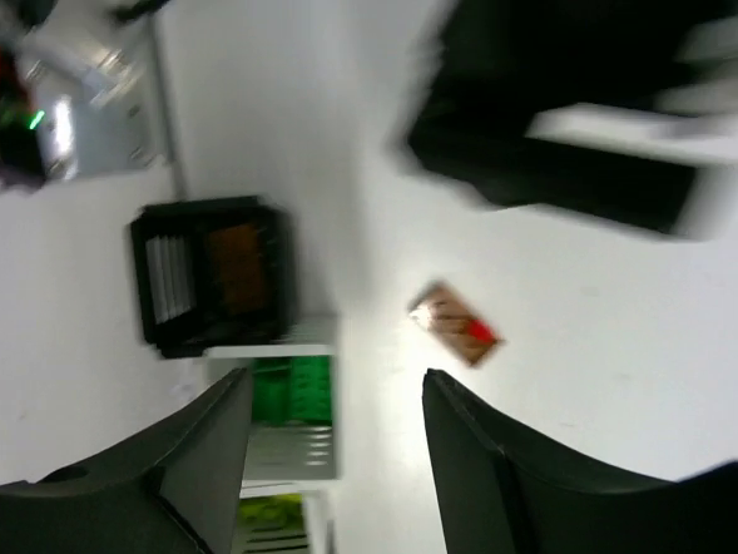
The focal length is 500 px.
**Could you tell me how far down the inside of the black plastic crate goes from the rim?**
96 mm.

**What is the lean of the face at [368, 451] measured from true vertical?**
90 deg.

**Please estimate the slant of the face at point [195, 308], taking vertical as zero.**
0 deg.

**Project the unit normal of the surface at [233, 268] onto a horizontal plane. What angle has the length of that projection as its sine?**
10 deg.

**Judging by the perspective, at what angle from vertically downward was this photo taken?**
5 deg.

